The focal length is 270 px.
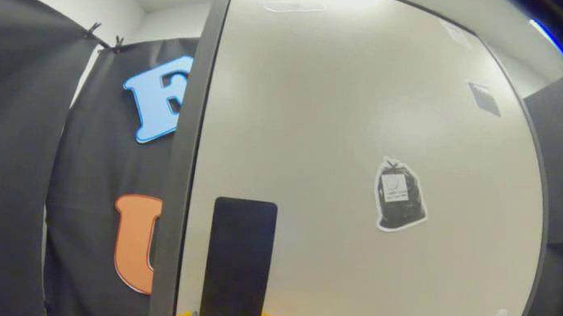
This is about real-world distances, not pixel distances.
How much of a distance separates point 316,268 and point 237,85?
14.4cm

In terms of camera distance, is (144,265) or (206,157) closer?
(206,157)

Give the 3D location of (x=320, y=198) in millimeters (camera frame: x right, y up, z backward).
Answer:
(23, -26, -159)

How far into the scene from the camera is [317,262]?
145 mm

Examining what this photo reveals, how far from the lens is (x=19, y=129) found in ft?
1.398

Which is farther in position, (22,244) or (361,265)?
(22,244)

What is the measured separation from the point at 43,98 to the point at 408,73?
78.0 cm

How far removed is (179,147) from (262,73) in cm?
8.5

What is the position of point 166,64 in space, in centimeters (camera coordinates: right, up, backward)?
(-34.1, 37.5, -79.5)

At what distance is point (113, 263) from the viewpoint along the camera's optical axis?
21.46 inches

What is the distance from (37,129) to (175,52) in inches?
20.57

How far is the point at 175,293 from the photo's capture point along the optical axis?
12.9 centimetres

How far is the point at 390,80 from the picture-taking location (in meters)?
0.201

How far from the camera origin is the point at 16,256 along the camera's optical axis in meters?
0.381

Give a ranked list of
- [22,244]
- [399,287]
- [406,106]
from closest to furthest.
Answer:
[399,287] → [406,106] → [22,244]

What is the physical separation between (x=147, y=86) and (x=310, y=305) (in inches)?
33.25

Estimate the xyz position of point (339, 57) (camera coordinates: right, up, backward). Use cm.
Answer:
(5.1, 9.5, -20.4)

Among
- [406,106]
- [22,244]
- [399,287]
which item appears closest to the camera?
[399,287]

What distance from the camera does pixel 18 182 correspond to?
424 mm

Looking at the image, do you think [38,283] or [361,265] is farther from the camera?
[38,283]

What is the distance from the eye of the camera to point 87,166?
2.088 ft

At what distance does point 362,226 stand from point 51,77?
85.1 centimetres

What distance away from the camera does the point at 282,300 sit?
0.135 meters
